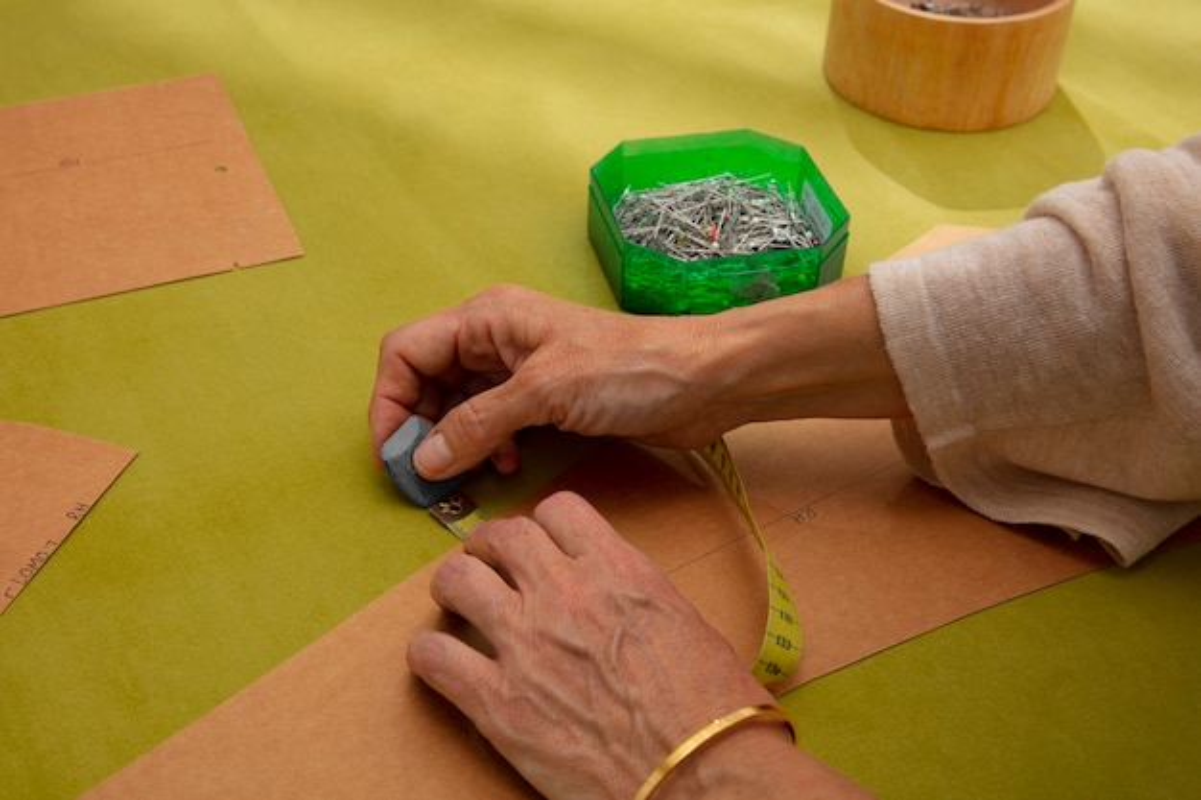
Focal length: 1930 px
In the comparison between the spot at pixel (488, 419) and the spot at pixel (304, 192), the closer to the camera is the spot at pixel (488, 419).
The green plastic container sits 0.775 meters from the camera.
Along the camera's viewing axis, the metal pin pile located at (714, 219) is 0.823 meters out.
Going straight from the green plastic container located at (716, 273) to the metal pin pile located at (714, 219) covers 0.055 meters.
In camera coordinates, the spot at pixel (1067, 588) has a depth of 0.693 meters.
